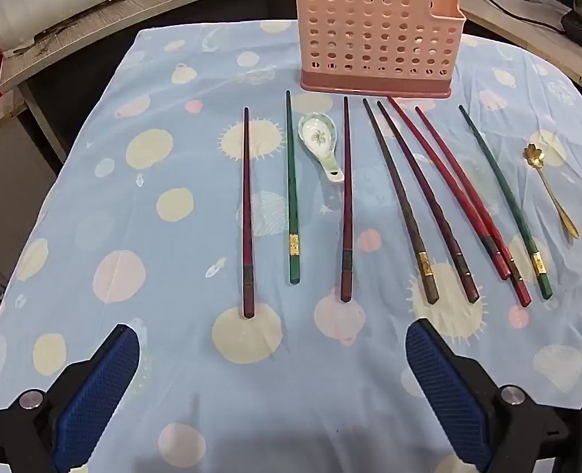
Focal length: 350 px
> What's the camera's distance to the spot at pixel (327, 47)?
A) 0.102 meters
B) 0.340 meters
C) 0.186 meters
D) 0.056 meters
B
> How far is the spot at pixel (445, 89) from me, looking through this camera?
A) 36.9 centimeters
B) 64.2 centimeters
A
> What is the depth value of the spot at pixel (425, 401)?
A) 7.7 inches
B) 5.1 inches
A
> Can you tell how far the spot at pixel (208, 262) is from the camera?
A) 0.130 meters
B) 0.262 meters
B
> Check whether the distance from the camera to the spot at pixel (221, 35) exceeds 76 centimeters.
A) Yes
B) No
B
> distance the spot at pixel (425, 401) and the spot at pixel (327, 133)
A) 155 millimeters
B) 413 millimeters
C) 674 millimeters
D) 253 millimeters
D
